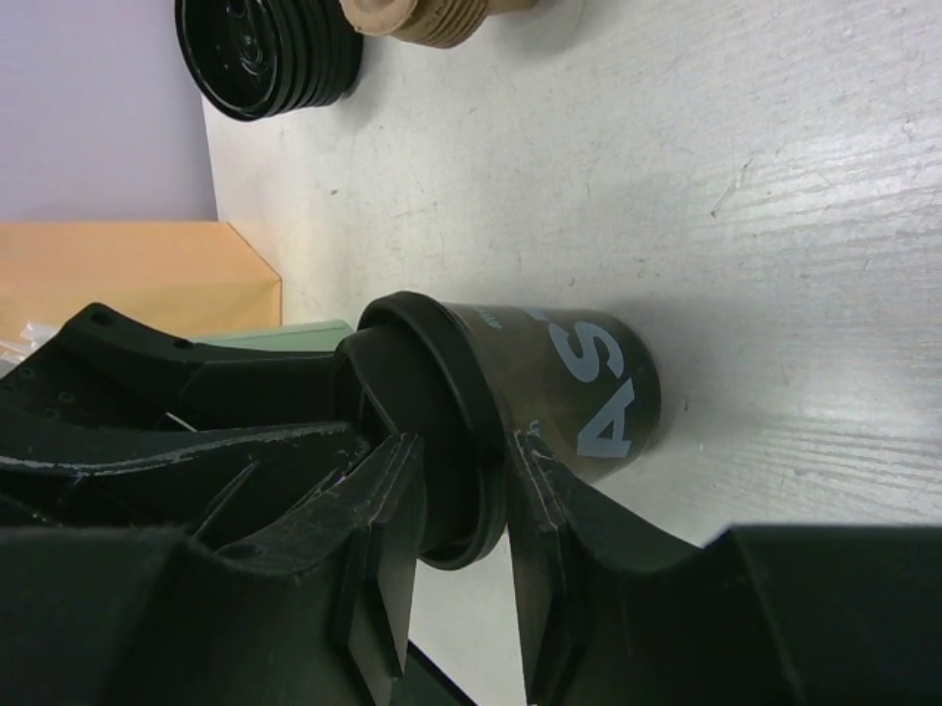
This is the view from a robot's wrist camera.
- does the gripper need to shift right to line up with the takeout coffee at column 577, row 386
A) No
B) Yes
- B
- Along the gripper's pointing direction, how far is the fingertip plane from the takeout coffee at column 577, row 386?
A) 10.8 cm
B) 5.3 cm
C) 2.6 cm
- C
